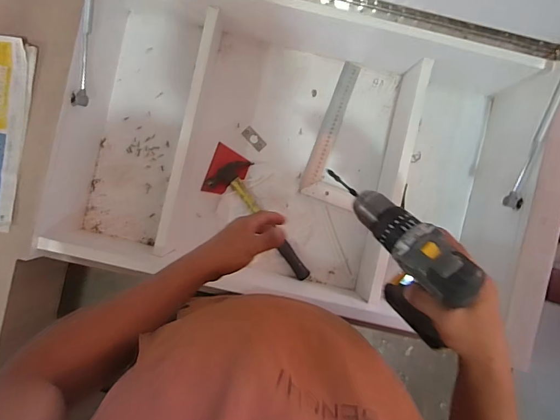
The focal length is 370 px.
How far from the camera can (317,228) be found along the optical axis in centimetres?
82.0

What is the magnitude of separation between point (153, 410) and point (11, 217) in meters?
0.529

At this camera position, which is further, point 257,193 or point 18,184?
point 257,193

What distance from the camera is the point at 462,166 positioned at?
839mm

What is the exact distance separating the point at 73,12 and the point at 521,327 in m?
0.918

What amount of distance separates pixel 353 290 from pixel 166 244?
41.5 cm

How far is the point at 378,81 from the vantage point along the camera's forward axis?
30.40 inches

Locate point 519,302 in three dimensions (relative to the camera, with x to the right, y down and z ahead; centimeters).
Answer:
(40.8, 15.8, 66.4)

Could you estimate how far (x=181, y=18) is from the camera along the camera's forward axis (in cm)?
74.3

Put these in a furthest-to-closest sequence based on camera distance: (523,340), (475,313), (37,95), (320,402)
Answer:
(523,340) > (37,95) > (475,313) > (320,402)

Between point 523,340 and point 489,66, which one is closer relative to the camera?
point 523,340

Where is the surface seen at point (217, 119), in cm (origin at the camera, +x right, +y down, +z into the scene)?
(-13.5, -19.4, 79.0)

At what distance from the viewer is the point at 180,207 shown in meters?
0.718

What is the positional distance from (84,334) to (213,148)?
1.666 feet

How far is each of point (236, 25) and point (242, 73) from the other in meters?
0.093

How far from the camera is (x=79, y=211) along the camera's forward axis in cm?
74.4

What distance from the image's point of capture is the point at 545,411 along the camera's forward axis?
117.5 cm

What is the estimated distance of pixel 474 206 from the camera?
0.838 metres

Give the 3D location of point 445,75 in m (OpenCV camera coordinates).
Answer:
(0.356, -0.292, 0.832)

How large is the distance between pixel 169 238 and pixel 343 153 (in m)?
0.400

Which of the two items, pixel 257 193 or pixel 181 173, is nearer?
pixel 181 173

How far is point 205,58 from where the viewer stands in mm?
690

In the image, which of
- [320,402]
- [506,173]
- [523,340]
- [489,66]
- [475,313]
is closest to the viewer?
[320,402]
